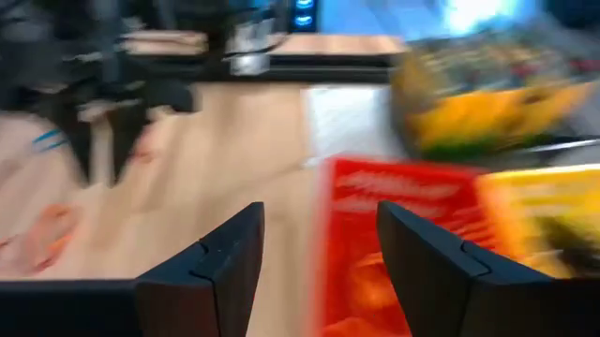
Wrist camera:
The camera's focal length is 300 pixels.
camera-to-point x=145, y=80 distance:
28 centimeters
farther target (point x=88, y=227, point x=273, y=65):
point x=273, y=65
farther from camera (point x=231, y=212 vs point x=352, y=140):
point x=352, y=140
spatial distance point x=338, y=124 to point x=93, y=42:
36 centimeters
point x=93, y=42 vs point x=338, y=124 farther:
point x=338, y=124
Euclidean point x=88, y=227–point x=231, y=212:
18 centimeters
